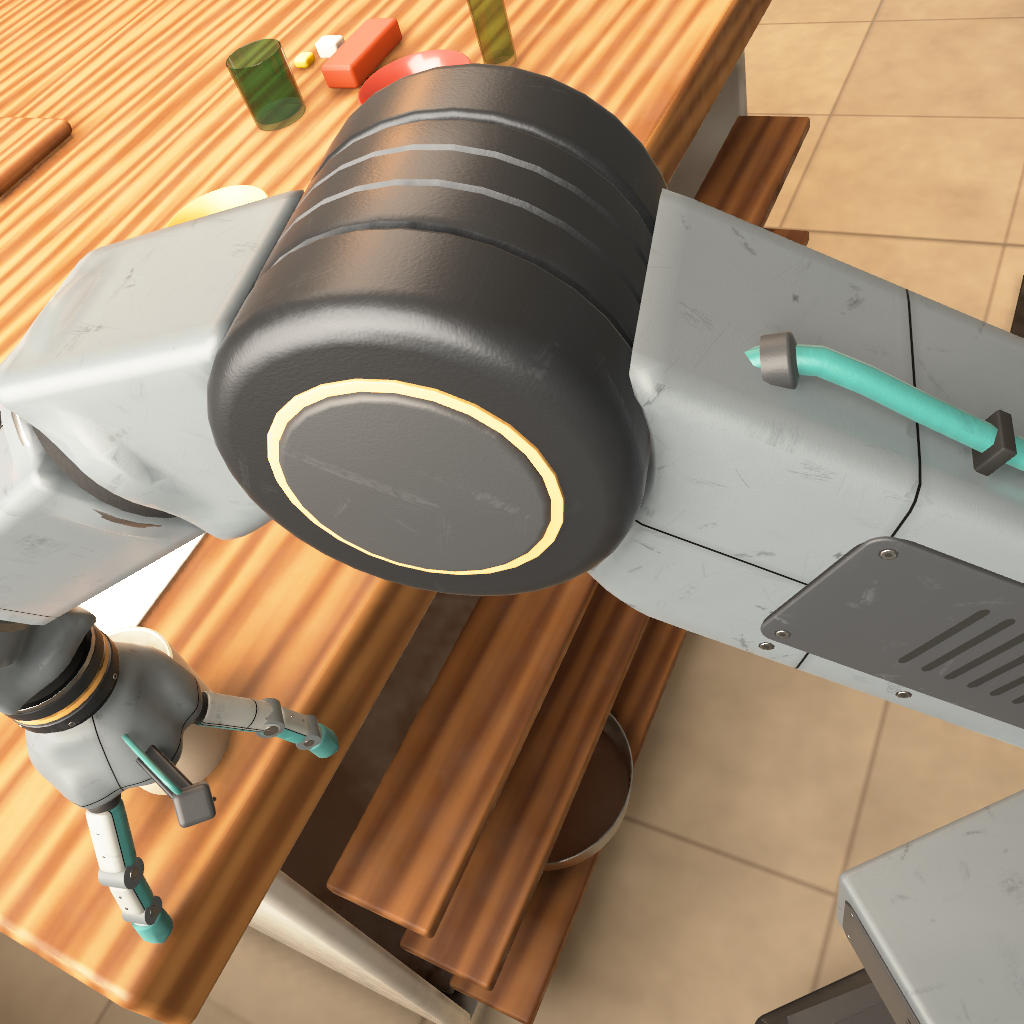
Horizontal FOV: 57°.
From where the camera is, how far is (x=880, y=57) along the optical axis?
2654mm

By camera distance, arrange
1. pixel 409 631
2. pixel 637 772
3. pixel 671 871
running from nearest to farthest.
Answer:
1. pixel 409 631
2. pixel 671 871
3. pixel 637 772

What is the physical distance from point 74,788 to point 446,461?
1.329 ft

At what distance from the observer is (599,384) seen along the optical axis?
7.15 inches

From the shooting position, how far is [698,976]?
132.4 cm

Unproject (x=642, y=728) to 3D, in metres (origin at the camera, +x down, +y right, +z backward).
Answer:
(0.319, 0.193, -1.379)

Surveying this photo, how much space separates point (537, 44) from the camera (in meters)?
1.192

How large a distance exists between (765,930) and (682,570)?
50.83 inches

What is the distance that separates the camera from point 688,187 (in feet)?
5.740

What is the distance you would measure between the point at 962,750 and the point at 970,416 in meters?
1.417

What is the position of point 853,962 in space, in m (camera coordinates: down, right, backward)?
(0.622, 0.471, -1.289)

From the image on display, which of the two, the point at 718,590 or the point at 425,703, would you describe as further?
the point at 425,703

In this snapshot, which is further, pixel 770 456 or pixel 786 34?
pixel 786 34

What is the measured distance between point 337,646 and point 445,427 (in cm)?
52.3

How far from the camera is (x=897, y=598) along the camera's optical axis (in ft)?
0.735

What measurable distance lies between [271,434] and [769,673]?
1.492m

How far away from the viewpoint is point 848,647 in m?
0.246

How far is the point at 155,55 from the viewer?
4.854ft

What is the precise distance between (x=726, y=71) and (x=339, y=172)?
1108 mm

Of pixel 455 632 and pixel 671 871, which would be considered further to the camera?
pixel 455 632

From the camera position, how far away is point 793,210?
2.325m

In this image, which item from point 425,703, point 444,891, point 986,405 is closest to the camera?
point 986,405

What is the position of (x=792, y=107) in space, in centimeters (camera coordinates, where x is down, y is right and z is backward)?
(-112.7, 78.2, -260.4)
